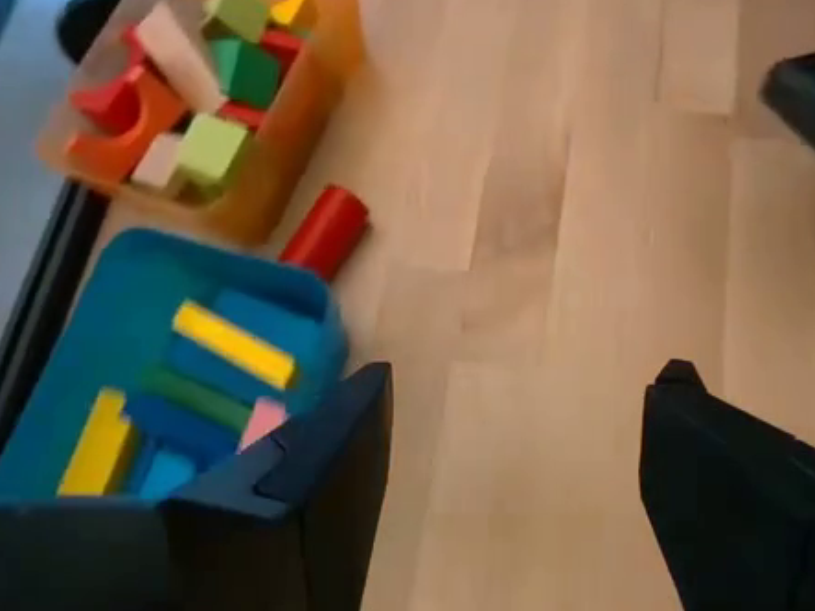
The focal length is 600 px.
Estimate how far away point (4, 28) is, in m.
1.611
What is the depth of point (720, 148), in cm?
34.5
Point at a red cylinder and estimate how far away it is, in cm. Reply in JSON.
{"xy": [326, 230], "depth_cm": 33.5}
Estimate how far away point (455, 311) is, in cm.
33.5
